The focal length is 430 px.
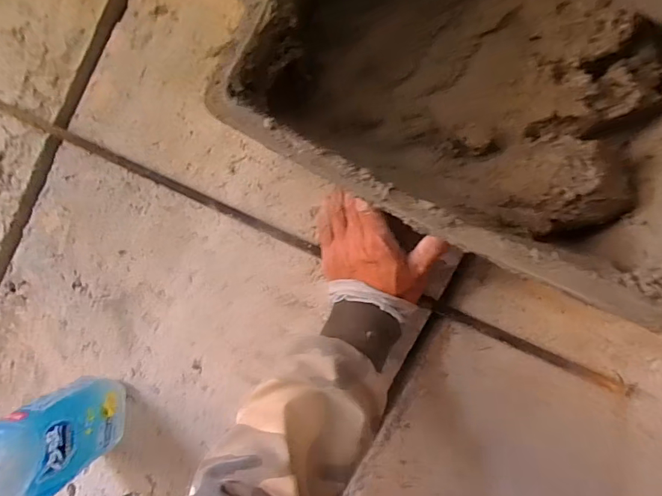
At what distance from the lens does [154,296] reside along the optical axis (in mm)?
522

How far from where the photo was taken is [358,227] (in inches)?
17.08

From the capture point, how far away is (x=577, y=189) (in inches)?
15.62

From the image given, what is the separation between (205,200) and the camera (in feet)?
1.66

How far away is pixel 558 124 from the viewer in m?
0.44

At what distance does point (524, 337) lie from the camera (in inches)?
18.46

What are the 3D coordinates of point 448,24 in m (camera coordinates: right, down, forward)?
(0.125, -0.240, 0.470)

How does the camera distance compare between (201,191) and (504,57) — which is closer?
(504,57)

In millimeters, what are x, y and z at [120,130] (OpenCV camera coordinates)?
(-260, -145, 518)

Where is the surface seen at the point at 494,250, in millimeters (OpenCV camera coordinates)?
(127, 2, 345)

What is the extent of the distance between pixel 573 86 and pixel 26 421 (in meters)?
0.60

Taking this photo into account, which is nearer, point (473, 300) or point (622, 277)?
point (622, 277)

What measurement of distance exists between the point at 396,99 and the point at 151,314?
38.6cm

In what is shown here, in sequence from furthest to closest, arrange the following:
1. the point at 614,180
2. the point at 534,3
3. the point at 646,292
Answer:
the point at 534,3, the point at 614,180, the point at 646,292

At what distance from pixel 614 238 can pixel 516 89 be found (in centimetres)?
17.4

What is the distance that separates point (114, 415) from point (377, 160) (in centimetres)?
42.8

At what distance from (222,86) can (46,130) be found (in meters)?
0.31

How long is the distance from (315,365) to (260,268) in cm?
17.0

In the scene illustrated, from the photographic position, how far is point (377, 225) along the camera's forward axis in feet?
1.36

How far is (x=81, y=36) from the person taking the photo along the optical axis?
525 millimetres

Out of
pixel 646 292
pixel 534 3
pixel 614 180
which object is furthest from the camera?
pixel 534 3

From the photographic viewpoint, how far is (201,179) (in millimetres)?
505
